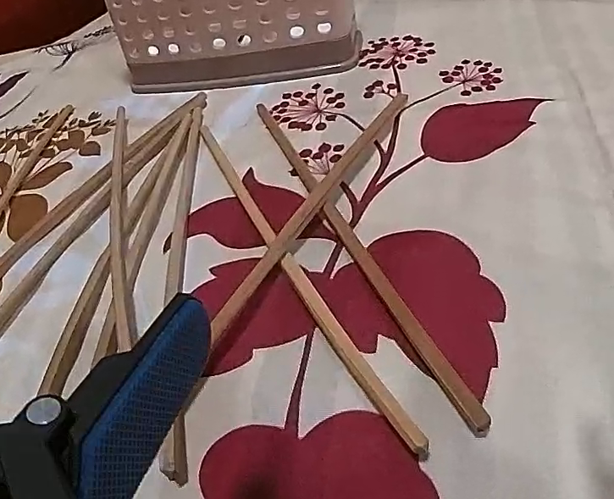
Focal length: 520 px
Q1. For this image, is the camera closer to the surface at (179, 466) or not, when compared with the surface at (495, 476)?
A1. no

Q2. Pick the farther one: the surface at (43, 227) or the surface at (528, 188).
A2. surface at (43, 227)

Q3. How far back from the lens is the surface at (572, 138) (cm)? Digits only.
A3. 25.3

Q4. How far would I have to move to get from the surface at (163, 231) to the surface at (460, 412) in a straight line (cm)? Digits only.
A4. 17.3

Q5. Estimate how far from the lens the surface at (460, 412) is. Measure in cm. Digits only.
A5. 17.1

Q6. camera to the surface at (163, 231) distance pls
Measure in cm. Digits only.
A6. 27.0

